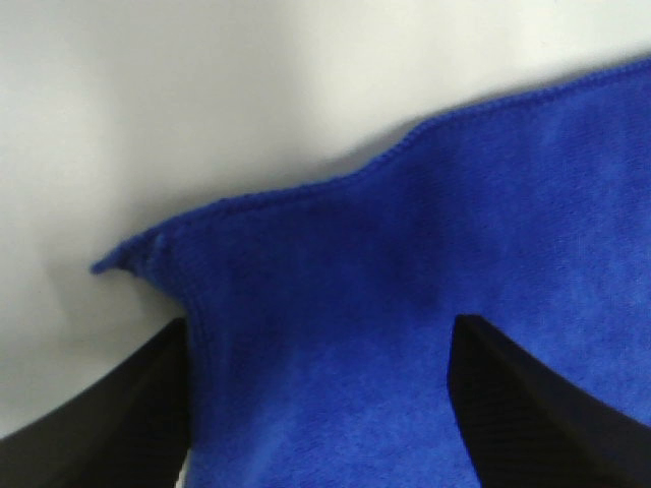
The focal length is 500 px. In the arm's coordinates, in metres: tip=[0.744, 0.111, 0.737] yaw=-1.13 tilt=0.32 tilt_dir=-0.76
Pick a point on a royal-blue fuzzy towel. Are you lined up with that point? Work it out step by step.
Royal-blue fuzzy towel: pixel (321, 292)
Spot straight below the gripper: (318, 346)
Gap right in the picture ≈ 0.001 m
Gap up in the picture ≈ 0.014 m
Picture right, in the arm's axes = (cos(yaw), sin(yaw)) = (cos(-1.13), sin(-1.13)) = (0.427, -0.904)
Picture up, in the arm's axes = (-sin(yaw), cos(yaw)) = (0.904, 0.427)
Move = gap right × picture right + gap up × picture up = 0.001 × (0.427, -0.904) + 0.014 × (0.904, 0.427) = (0.013, 0.005) m
Goal = tip + move = (0.744, 0.111) + (0.013, 0.005) = (0.757, 0.116) m
Distance to move = √(0.013² + 0.005²) = 0.014 m
Lined up (within 0.02 m)? 0.014 < 0.02, so yes
